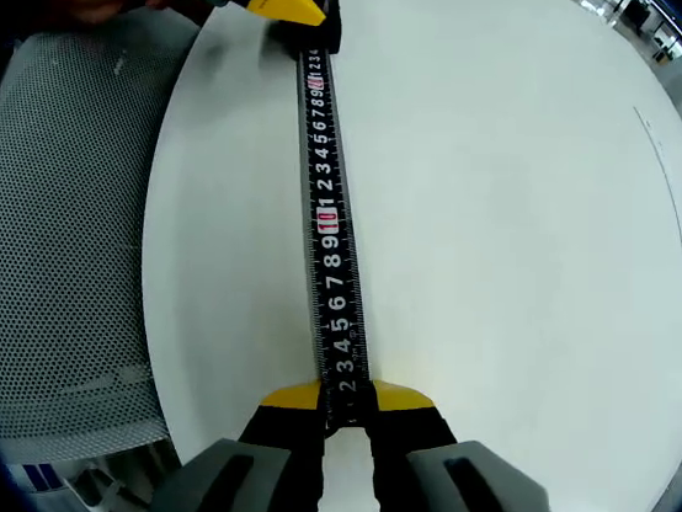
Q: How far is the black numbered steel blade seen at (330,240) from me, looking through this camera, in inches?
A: 5.0 in
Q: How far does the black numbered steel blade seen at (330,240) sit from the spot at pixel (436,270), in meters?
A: 0.057 m
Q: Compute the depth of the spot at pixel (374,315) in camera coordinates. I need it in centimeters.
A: 12.9 cm
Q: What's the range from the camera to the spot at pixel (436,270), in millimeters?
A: 130 mm
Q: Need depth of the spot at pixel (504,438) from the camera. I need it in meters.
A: 0.109 m
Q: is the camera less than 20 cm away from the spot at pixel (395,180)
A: yep
